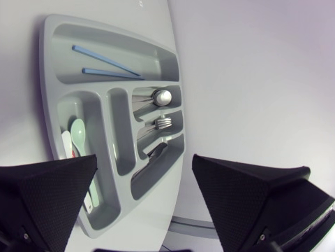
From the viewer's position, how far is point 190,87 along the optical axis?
2.085ft

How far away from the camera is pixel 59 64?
0.494 ft

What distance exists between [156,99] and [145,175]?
18.1 centimetres

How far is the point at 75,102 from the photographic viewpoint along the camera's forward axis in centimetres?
17.4

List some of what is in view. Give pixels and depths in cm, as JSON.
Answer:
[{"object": "pale green spoon", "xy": [77, 137], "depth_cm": 17.6}]

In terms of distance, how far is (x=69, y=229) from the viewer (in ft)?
0.189

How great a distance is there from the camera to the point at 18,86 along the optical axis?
0.104m

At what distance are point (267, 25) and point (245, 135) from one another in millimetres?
459

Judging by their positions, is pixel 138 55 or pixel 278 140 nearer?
pixel 138 55

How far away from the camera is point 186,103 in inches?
25.96

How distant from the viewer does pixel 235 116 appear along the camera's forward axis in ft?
1.975

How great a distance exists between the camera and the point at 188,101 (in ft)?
2.149

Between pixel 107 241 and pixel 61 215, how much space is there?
0.843ft

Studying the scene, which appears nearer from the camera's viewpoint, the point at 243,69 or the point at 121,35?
the point at 121,35

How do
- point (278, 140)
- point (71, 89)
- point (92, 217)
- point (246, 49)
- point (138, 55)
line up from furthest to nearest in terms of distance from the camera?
point (278, 140), point (246, 49), point (138, 55), point (92, 217), point (71, 89)

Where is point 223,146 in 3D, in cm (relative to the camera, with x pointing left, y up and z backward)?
(-24.4, -9.0, -65.4)

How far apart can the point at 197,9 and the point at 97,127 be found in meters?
0.623

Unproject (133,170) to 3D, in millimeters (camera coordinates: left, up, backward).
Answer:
(51, -68, -232)
